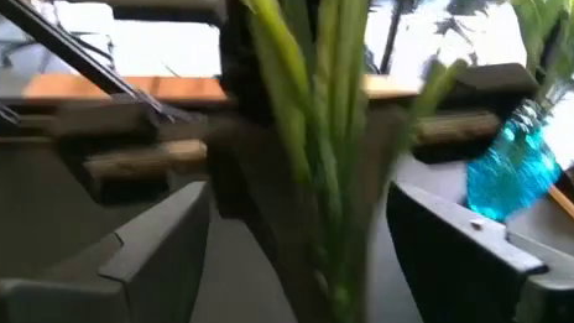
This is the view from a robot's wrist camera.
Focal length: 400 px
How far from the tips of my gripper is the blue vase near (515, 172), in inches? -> 15.1 inches
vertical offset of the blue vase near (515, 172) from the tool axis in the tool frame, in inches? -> 5.1 inches down
